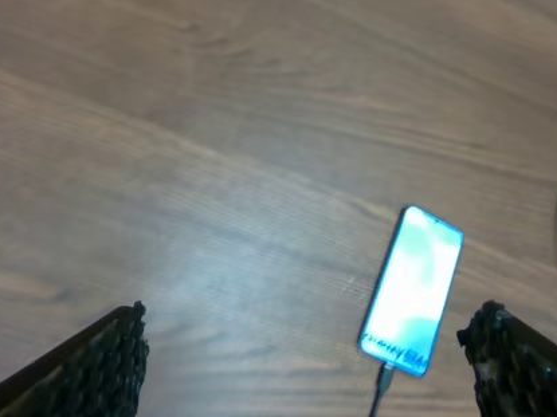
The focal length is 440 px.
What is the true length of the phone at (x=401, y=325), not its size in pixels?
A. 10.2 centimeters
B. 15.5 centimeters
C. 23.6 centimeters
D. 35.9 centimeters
B.

